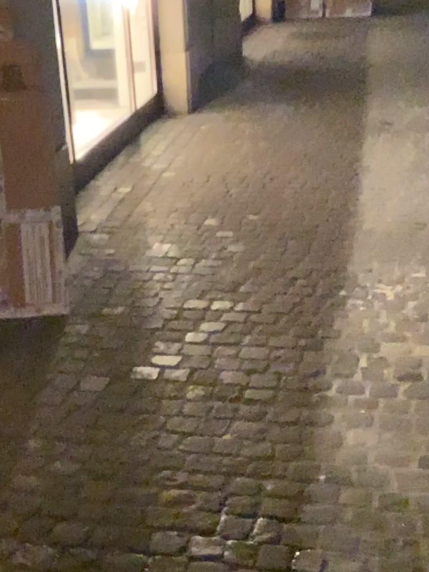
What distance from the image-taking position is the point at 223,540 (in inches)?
89.7

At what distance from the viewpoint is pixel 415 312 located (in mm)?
3608

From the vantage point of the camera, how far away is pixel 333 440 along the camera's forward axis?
2.72 meters

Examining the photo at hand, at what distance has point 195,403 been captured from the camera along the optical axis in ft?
9.70

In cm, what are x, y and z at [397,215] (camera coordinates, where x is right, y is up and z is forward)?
(88, 33, 475)

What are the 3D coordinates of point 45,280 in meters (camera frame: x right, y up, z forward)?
(-0.64, 0.02, 3.69)

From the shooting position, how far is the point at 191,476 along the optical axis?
256cm

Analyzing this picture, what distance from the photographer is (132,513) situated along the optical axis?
7.87 feet

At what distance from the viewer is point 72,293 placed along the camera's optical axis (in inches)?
153

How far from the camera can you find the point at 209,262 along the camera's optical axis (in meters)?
4.19

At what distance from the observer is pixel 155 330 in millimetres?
3506
